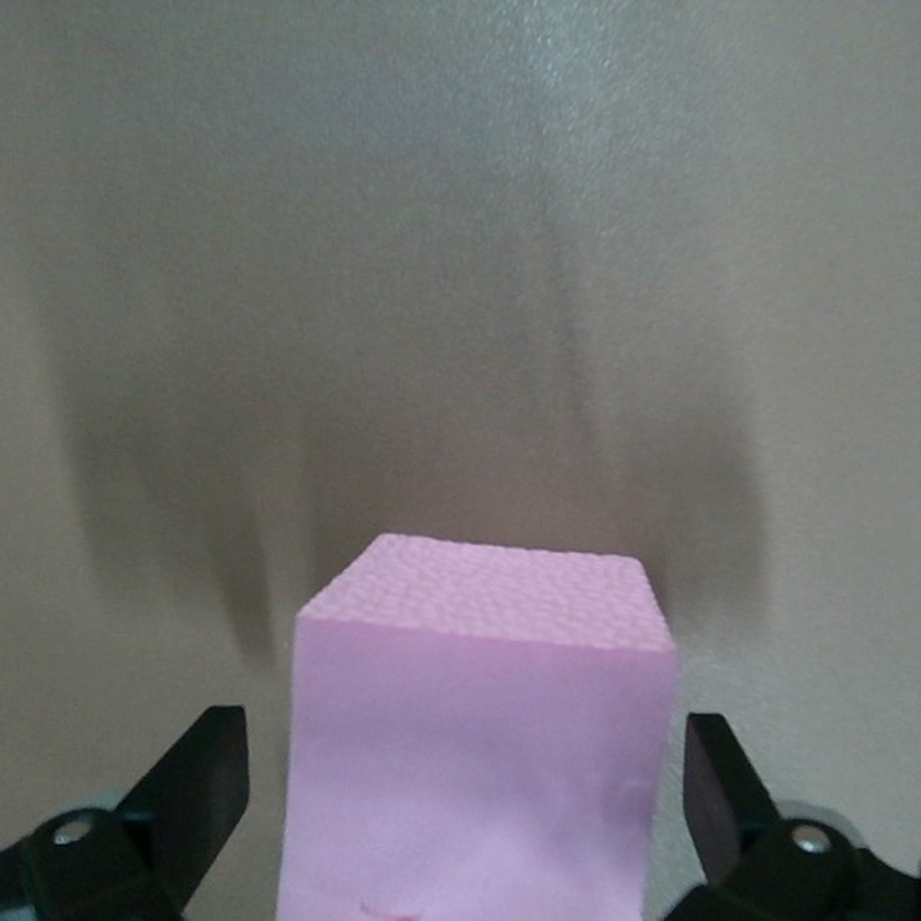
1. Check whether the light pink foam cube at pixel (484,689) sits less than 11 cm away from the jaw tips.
Yes.
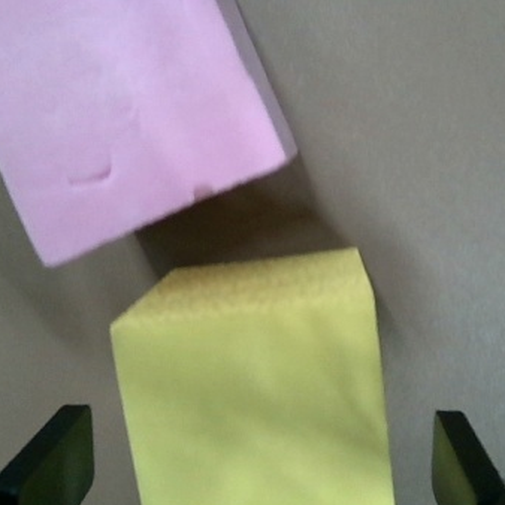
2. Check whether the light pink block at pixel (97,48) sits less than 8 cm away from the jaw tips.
No.
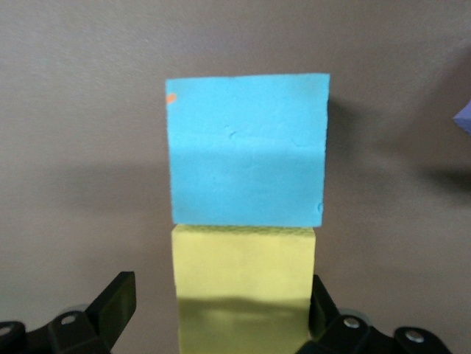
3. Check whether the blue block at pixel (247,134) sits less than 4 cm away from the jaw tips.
No.
